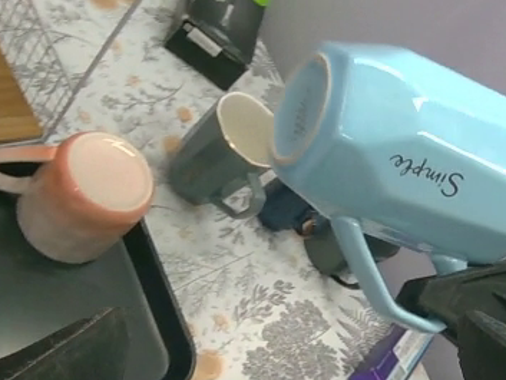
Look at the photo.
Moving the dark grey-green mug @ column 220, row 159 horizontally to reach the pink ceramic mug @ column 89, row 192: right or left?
Left
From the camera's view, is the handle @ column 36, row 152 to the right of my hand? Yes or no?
No
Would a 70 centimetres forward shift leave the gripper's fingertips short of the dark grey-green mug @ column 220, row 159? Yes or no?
No
